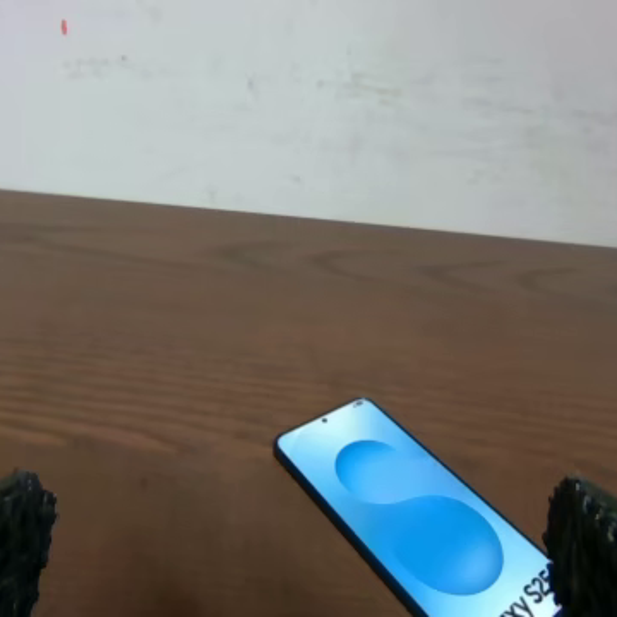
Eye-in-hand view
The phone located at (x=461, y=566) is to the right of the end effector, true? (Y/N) Y
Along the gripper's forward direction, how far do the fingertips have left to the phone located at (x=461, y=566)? 112 mm
